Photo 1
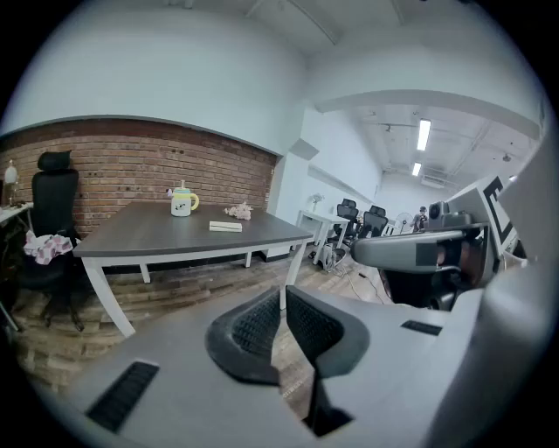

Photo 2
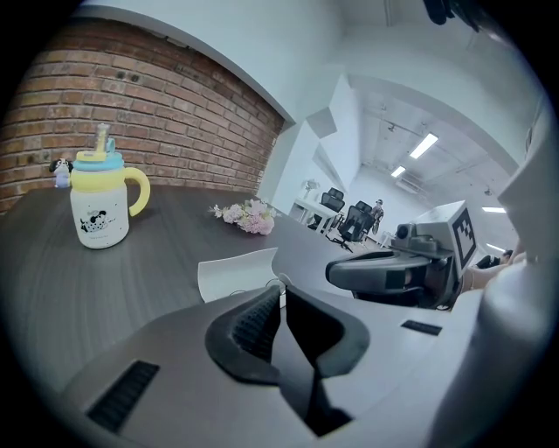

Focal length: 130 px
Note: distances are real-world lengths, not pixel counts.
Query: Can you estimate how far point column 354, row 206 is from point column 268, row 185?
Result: Roughly 2.03 metres.
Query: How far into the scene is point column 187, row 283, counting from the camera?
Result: Roughly 0.18 metres.
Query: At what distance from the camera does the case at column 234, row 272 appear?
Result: Roughly 0.24 metres.
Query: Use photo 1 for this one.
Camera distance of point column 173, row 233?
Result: Roughly 0.47 metres.
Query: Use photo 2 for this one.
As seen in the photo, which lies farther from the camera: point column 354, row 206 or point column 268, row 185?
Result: Point column 354, row 206.
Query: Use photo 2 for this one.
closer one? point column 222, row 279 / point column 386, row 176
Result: Point column 222, row 279.
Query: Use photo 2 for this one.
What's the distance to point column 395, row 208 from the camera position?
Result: Roughly 3.93 metres.
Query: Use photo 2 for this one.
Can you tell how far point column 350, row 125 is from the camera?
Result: Roughly 1.96 metres.
